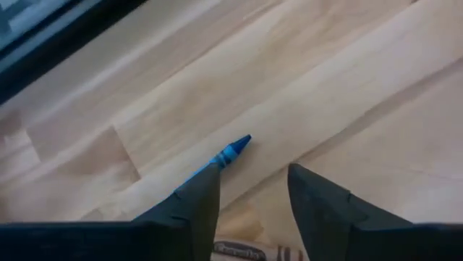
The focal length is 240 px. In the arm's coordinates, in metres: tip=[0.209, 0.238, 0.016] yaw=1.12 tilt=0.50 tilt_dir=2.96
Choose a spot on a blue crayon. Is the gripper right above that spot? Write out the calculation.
Blue crayon: at (230, 153)
Where the gripper would land: (257, 172)
Offset right in the picture ~ -0.014 m
Offset up in the picture ~ 0.011 m
Picture right, in the arm's axes = (cos(yaw), sin(yaw)) = (cos(1.12), sin(1.12)) = (0.436, 0.900)
Picture up, in the arm's axes = (-sin(yaw), cos(yaw)) = (-0.900, 0.436)
Move = offset right * picture right + offset up * picture up = -0.014 * (0.436, 0.900) + 0.011 * (-0.900, 0.436) = (-0.016, -0.008) m
New position = tip + move = (0.209, 0.238) + (-0.016, -0.008) = (0.193, 0.230) m
Length of the move = sqrt((-0.016)**2 + (-0.008)**2) = 0.018 m
Lined up (within 0.02 m)? 0.018 < 0.02, so yes
